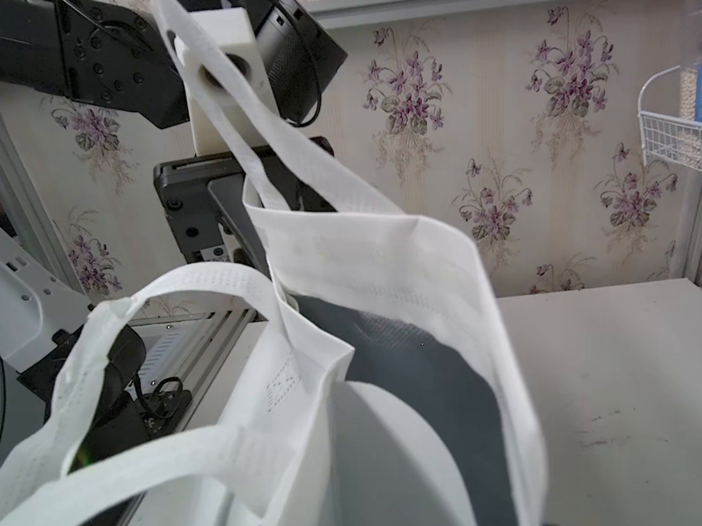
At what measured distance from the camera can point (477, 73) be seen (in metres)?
0.59

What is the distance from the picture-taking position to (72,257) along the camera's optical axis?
771 mm

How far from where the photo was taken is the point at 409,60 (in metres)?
0.60

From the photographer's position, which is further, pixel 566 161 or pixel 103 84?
pixel 566 161

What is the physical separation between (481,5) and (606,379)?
0.44 m

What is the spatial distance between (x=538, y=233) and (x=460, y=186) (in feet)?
0.48

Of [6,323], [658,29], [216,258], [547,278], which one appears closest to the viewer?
[216,258]

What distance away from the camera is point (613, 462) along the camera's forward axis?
1.148ft

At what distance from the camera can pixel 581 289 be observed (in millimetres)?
680

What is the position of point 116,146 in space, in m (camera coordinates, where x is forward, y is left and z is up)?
(0.690, 0.338, 0.156)

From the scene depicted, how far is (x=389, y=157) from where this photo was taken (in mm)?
650

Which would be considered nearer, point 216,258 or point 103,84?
point 216,258

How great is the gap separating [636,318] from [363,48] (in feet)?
1.66

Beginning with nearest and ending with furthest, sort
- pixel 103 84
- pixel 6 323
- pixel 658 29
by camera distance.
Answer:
pixel 103 84
pixel 6 323
pixel 658 29

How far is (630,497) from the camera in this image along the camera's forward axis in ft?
1.05

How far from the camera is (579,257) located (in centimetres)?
66.3

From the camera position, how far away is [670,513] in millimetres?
299

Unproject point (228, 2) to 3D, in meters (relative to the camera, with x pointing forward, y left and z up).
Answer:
(0.199, 0.050, 0.102)

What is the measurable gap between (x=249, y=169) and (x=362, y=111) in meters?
0.43

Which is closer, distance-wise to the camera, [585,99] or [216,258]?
[216,258]

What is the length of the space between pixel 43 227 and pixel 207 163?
632mm

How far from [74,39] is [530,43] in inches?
20.24

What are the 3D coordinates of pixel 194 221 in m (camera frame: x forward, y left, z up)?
(0.260, 0.087, 0.021)
